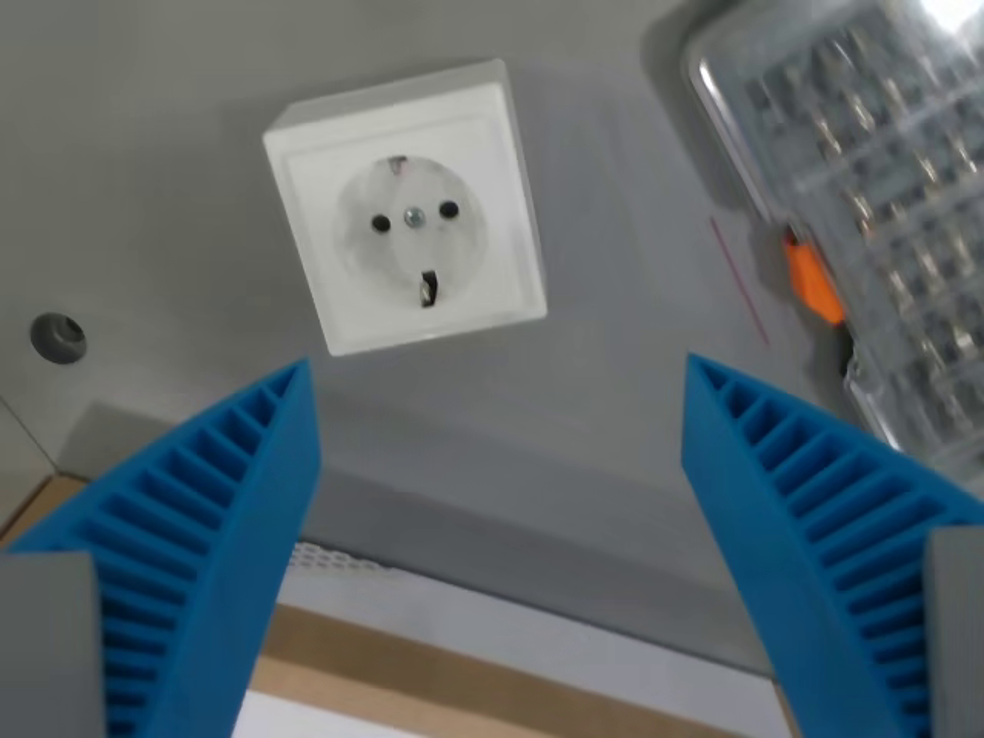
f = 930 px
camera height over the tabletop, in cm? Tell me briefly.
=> The lens's height over the tabletop is 28.1 centimeters.
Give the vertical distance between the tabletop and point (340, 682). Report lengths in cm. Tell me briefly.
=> Point (340, 682) is 6.0 centimeters above the tabletop.
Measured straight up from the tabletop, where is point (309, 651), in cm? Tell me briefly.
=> Measured up from the tabletop, point (309, 651) is at 5.4 centimeters.
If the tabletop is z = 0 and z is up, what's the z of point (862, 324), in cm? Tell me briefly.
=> Measured up from the tabletop, point (862, 324) is at 1.8 centimeters.
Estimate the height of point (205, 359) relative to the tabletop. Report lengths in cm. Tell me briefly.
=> Measured up from the tabletop, point (205, 359) is at 0.0 centimeters.
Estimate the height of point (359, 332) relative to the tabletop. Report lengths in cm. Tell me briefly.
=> Measured up from the tabletop, point (359, 332) is at 4.9 centimeters.
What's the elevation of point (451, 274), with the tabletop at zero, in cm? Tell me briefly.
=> Point (451, 274) is 3.8 centimeters above the tabletop.
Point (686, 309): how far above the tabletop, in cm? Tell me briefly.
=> Measured up from the tabletop, point (686, 309) is at 0.0 centimeters.
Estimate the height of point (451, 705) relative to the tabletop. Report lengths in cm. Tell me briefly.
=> Measured up from the tabletop, point (451, 705) is at 5.9 centimeters.
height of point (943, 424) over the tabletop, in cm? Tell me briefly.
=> Measured up from the tabletop, point (943, 424) is at 1.7 centimeters.
